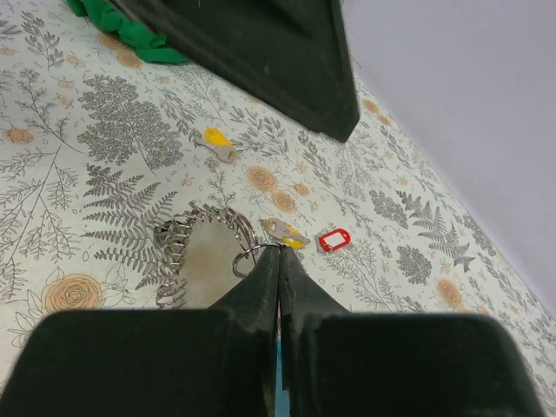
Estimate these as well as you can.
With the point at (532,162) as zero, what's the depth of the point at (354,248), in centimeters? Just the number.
-10.5

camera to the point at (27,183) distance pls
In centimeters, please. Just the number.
29.6

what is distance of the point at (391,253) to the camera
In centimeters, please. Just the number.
44.3

